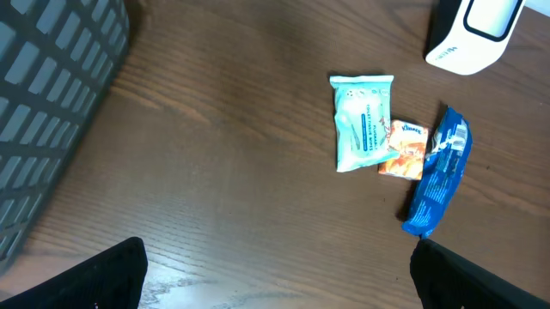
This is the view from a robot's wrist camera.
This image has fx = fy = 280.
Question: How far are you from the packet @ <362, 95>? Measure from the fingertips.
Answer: The fingertips are 12.4 in from the packet @ <362, 95>.

